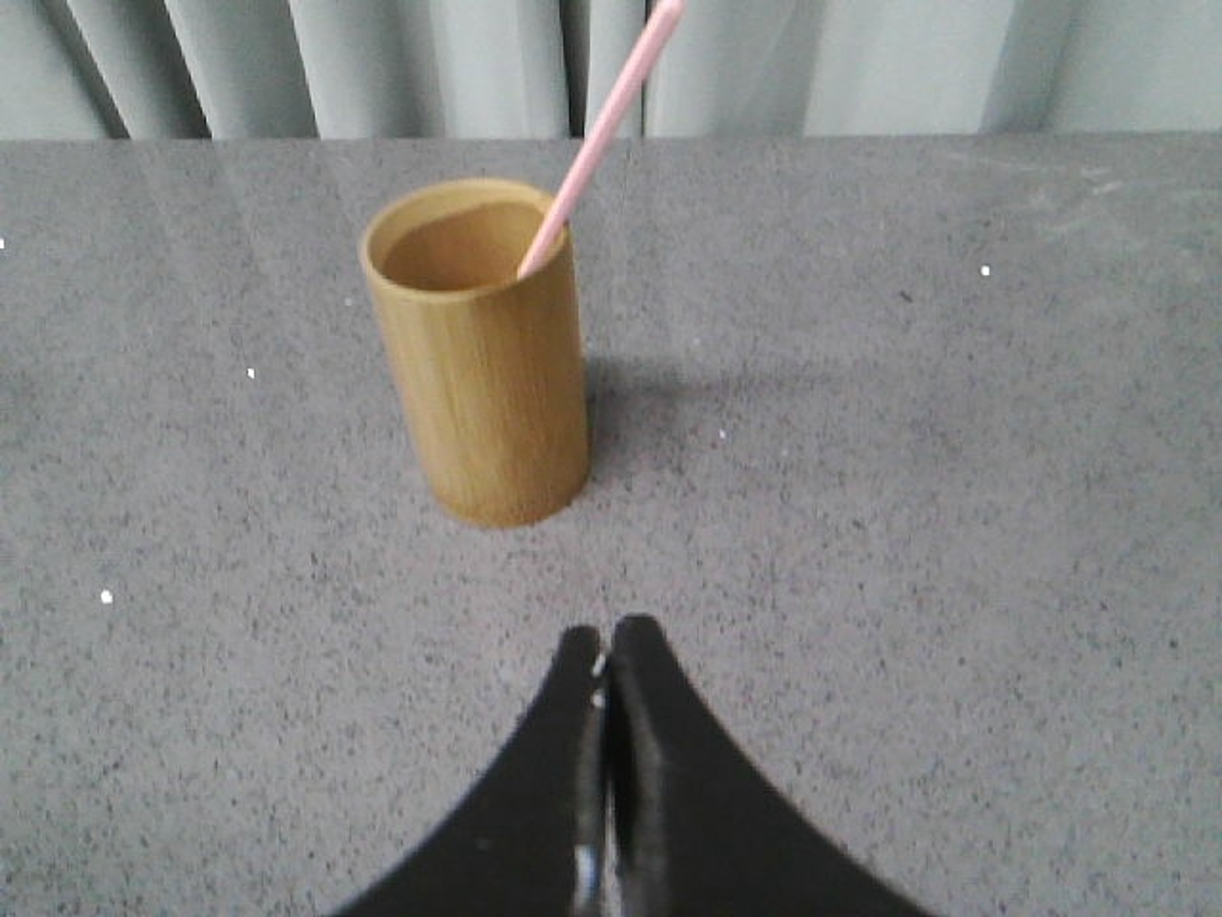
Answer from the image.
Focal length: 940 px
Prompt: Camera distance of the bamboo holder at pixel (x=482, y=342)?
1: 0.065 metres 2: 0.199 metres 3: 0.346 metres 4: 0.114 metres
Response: 3

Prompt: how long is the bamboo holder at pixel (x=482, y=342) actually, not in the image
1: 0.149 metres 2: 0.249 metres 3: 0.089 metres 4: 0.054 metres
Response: 1

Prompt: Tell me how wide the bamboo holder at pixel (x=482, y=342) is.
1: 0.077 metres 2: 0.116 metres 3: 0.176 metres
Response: 1

